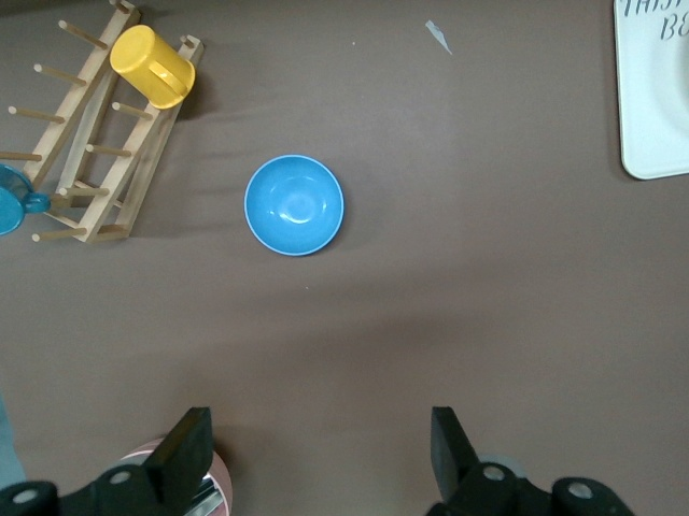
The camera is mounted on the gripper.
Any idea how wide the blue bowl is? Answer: 13.7 cm
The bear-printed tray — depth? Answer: 56.2 cm
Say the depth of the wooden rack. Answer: 59.7 cm
